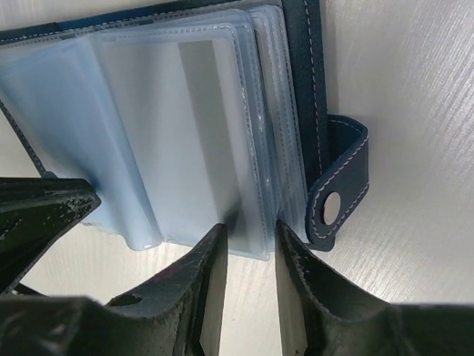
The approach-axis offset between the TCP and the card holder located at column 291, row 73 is 2.3cm.
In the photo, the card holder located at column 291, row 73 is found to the right of the gripper.
